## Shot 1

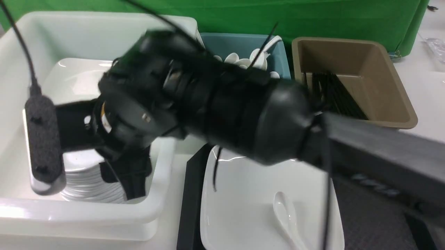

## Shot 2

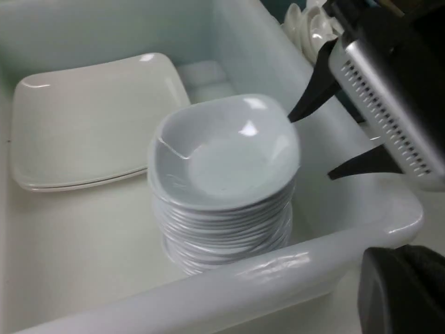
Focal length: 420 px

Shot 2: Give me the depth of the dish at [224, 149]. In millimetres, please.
approximately 393 mm
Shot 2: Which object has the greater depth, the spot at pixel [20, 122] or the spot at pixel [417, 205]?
the spot at pixel [20, 122]
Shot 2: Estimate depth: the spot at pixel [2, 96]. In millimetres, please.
approximately 618 mm
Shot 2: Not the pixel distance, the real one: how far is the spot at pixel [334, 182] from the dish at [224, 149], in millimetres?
approximately 113 mm
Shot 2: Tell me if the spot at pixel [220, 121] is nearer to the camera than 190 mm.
nope
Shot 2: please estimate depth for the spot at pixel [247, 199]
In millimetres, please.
approximately 328 mm
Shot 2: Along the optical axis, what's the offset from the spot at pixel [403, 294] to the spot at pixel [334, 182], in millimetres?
approximately 315 mm
